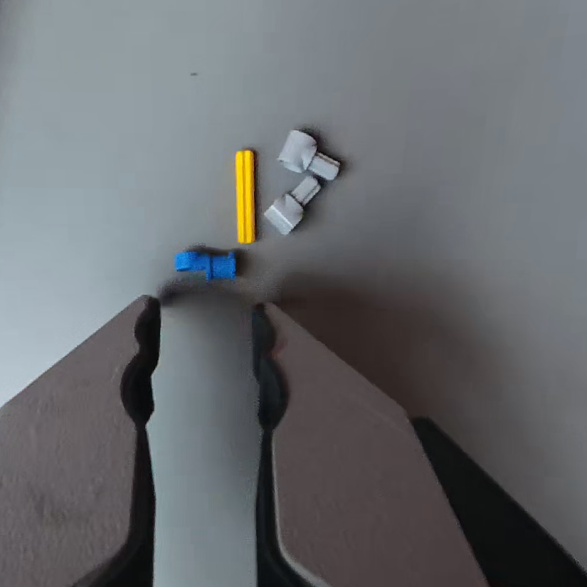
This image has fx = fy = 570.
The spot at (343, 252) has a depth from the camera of 162 mm.
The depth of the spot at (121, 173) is 151 mm.
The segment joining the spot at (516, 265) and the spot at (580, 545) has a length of 86 mm.
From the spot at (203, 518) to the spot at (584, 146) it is 145 mm.
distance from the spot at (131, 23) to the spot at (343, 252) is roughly 80 mm
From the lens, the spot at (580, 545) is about 178 mm away.
